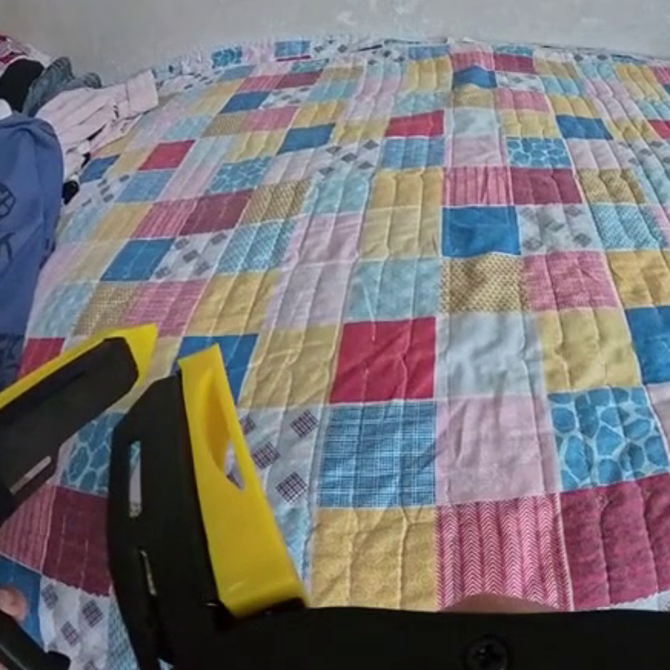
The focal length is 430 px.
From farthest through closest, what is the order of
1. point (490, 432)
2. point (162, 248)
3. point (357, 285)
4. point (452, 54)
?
point (452, 54) → point (162, 248) → point (357, 285) → point (490, 432)

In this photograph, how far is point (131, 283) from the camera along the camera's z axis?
0.408m

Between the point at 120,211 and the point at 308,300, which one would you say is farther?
the point at 120,211

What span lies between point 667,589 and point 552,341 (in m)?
0.171

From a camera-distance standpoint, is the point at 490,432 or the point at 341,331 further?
the point at 341,331

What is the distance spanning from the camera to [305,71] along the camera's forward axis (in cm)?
64.0

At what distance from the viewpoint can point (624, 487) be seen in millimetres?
188

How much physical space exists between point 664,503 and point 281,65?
0.797 meters

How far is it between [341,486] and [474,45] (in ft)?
2.233

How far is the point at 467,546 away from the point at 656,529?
103 mm

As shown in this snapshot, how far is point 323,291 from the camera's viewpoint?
1.109ft

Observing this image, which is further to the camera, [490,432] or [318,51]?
[318,51]

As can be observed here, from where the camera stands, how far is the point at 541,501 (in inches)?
7.88

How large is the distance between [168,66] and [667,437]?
3.215 feet

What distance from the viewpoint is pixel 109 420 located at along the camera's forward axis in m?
0.320

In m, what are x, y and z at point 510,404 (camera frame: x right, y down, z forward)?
(0.103, 0.043, 0.240)

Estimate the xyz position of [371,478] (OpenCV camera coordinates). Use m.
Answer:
(0.017, 0.080, 0.238)

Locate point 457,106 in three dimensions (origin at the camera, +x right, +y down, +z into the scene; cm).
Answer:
(13.6, -28.6, 47.8)

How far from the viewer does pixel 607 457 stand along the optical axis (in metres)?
0.202

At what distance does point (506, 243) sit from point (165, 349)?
287mm

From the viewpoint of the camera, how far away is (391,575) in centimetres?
20.3

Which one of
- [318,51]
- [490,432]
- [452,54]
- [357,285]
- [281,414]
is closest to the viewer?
[490,432]

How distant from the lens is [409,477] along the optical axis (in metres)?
0.232
